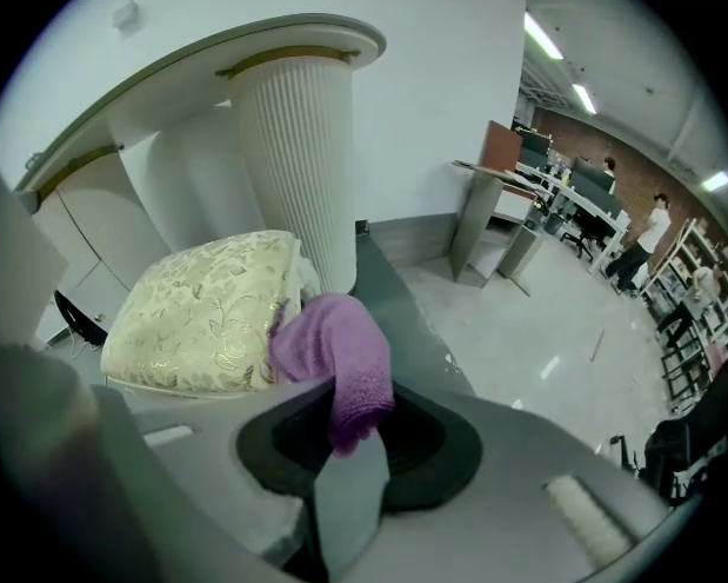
<question>What's the depth to the cloth located at (x=335, y=366)? (in centimetres) Reply in plain English.</question>
<answer>The depth is 10cm.</answer>
<question>Guess how far the spot at pixel (x=461, y=406) is from the lens. (in centimetres) Reply in plain English.</question>
<answer>Depth: 6cm.</answer>
<question>camera to the spot at pixel (x=225, y=239) distance pls
(in centimetres) Reply in plain English.</question>
<answer>Depth: 25cm.</answer>
<question>Which is closer to where the photo was taken from, the spot at pixel (x=308, y=151) or the spot at pixel (x=388, y=383)? Reply in plain English.</question>
<answer>I'd say the spot at pixel (x=388, y=383).</answer>
<question>Estimate the real-world distance between the spot at pixel (x=259, y=379) and the cloth located at (x=335, y=366). (in centimetres) Reply in plain English.</question>
<answer>My estimate is 9cm.</answer>
